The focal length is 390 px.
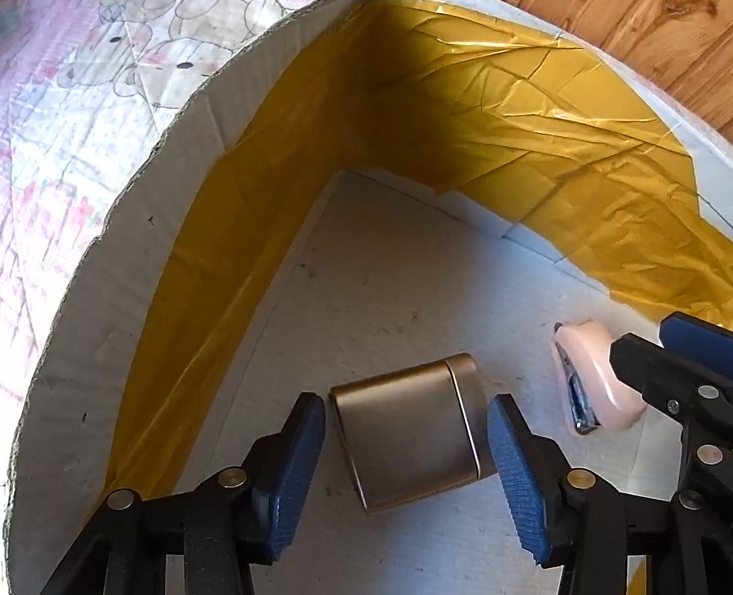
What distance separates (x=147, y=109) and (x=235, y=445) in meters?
0.197

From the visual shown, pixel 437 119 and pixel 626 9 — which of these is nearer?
pixel 437 119

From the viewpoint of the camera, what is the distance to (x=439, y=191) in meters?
0.177

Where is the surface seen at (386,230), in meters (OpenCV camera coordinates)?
(0.009, -0.032, 0.186)

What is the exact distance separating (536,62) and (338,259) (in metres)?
0.118

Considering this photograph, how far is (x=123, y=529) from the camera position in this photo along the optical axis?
0.060 m

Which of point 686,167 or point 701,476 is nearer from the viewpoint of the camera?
point 701,476

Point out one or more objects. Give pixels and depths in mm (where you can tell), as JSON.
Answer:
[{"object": "cardboard box", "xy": [109, 261]}, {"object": "gold tin", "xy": [412, 443], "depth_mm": 128}]

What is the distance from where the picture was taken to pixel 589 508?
0.199 feet

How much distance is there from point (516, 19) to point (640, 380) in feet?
0.399

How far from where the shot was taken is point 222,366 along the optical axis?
152 mm

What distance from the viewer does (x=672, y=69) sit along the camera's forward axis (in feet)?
0.790

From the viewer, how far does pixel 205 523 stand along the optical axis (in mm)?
64

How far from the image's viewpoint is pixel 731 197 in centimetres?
9.1

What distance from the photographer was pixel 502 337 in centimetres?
17.9

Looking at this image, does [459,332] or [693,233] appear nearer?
[693,233]

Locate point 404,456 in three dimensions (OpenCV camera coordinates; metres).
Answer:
(0.012, 0.054, 0.127)

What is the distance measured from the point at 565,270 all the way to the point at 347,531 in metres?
0.165
